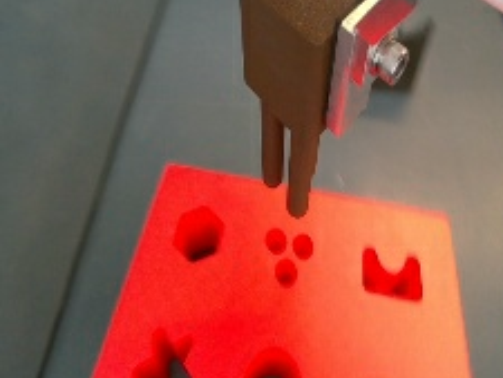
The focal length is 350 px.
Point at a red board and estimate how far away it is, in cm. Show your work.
Location: (354, 305)
Edge pixels: (121, 295), (459, 295)
Apparent size = 459 − 121 = 338 px
Physical size ≈ 23.3 cm
Depth = focal length × physical size / apparent size = 350 × 23.3 / 338 = 24.1 cm
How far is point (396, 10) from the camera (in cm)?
10.2
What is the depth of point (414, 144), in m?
0.378
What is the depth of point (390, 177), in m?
0.354
